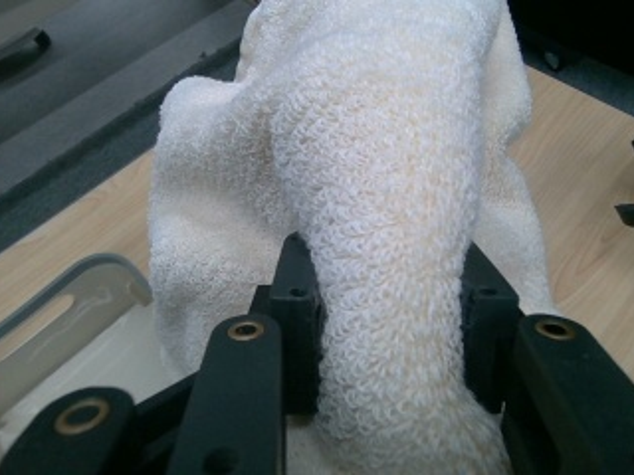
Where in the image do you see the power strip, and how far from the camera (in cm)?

I can't answer that: there isn't a power strip in the photo.

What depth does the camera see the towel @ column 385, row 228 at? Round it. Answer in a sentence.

Its depth is about 9 cm.

